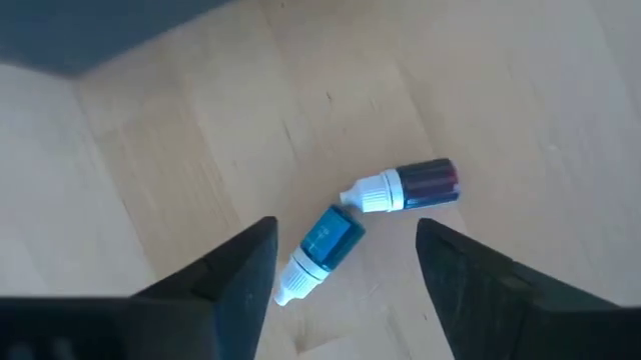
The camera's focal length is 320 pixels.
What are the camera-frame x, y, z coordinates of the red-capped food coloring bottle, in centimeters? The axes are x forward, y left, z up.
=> (12.7, -3.9, -0.2)
